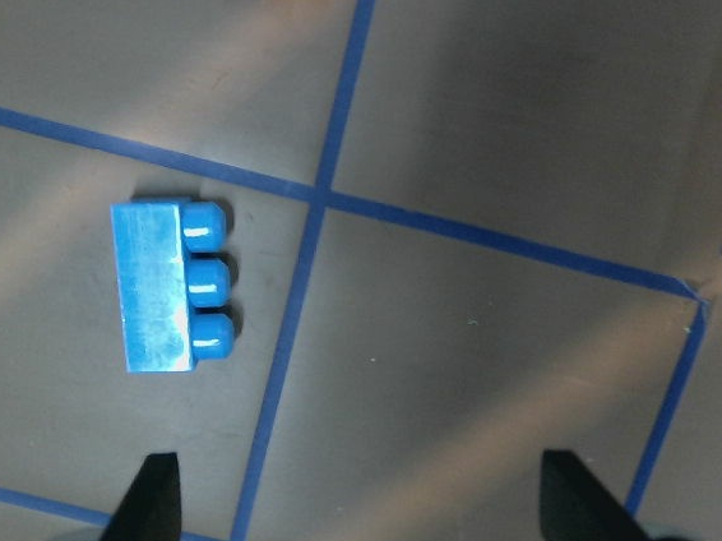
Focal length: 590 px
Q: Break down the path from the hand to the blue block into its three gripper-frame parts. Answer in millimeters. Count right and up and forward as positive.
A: -94, 18, 162
